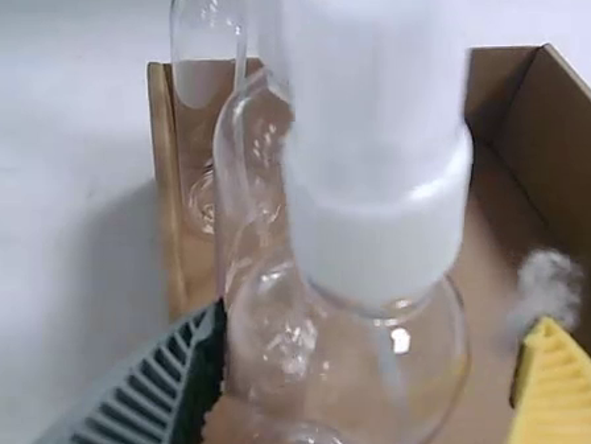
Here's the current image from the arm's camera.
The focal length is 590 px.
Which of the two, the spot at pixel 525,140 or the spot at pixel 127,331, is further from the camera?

the spot at pixel 525,140

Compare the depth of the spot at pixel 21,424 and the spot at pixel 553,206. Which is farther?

the spot at pixel 553,206

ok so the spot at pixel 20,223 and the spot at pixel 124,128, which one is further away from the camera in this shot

the spot at pixel 124,128

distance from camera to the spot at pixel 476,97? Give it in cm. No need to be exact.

29cm

